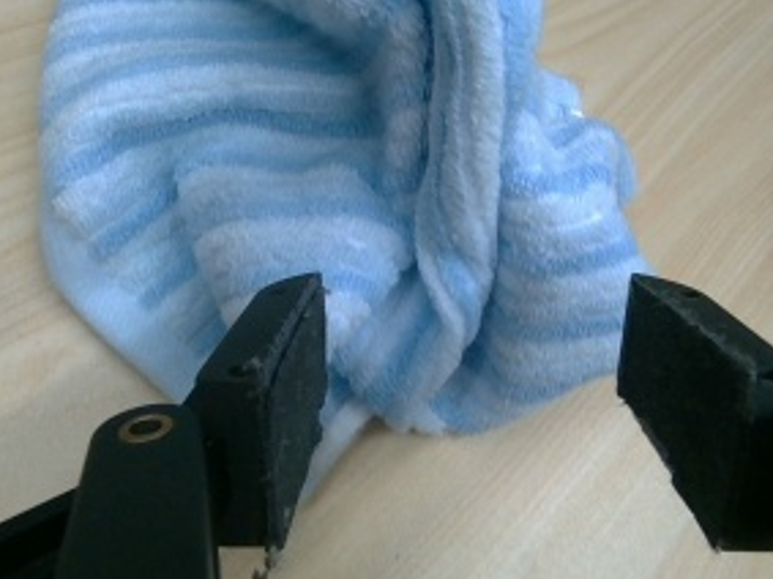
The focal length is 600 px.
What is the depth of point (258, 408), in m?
0.070
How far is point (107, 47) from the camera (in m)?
0.160
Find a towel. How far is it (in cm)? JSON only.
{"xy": [364, 187], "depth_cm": 14.3}
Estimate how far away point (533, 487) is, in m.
0.170
